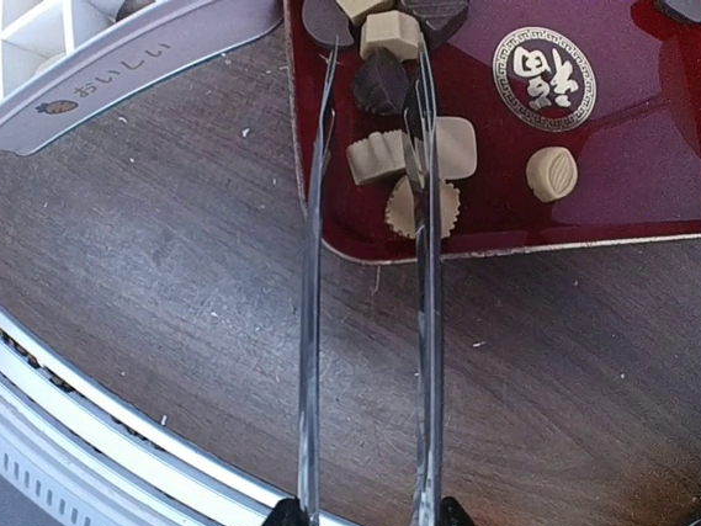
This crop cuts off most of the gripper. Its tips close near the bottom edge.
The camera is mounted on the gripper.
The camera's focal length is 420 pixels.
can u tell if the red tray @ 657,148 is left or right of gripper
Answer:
right
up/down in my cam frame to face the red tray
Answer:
up
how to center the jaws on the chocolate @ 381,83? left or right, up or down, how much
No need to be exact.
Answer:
right: 0 inches; up: 4 inches
